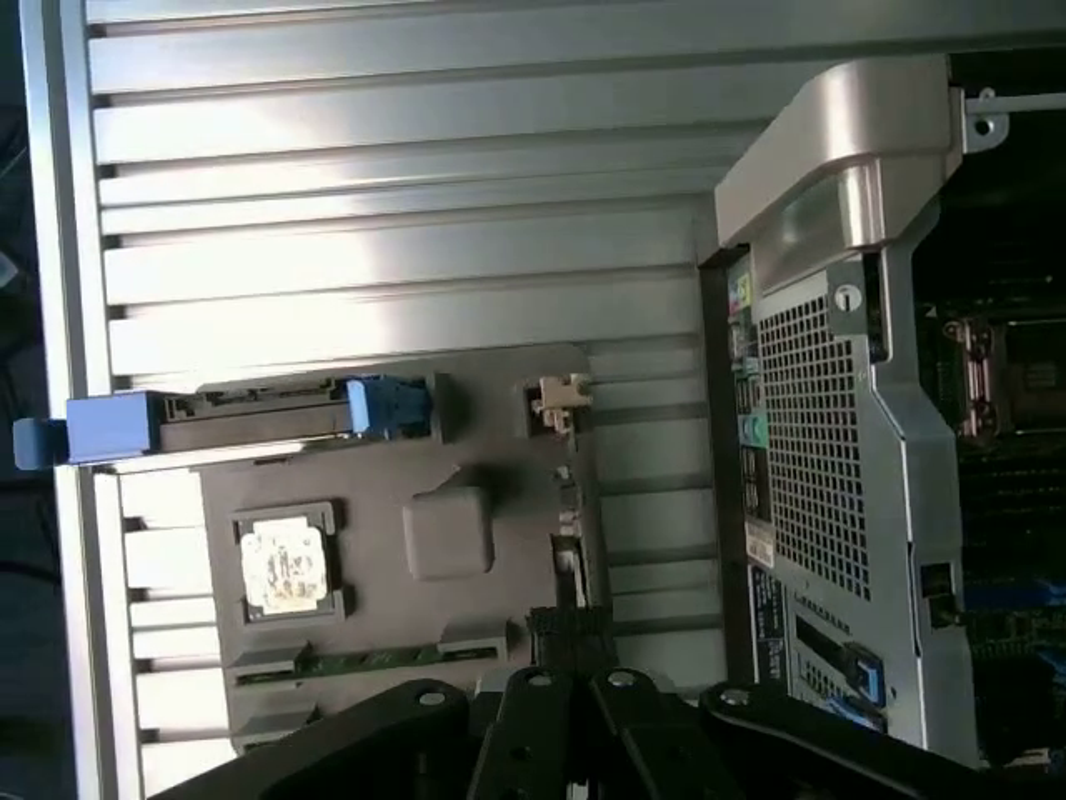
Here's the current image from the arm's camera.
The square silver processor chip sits 34.4 cm from the camera.
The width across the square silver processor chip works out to 4.4 cm.
